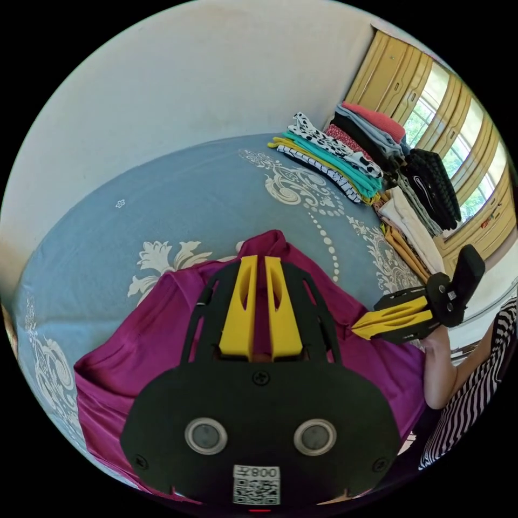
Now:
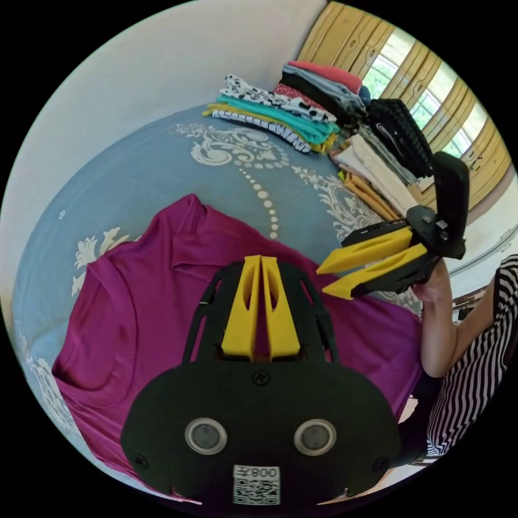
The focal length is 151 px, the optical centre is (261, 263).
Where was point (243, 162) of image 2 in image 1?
[310, 206]
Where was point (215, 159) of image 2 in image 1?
[287, 198]
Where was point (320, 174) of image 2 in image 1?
[367, 226]
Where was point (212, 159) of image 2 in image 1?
[284, 197]
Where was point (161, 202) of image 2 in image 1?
[243, 227]
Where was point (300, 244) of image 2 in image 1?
[354, 288]
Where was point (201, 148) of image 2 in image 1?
[273, 183]
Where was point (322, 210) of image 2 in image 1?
[370, 261]
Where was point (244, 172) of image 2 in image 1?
[312, 216]
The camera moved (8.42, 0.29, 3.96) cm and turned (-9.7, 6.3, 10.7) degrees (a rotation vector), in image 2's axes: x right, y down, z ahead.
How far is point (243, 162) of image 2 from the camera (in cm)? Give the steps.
Same point in image 1: (310, 206)
Lens distortion: too large to triangulate
Depth ~ 26.9 cm
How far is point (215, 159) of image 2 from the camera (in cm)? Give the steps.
Same point in image 1: (287, 198)
Lens distortion: too large to triangulate
Depth ~ 25.4 cm
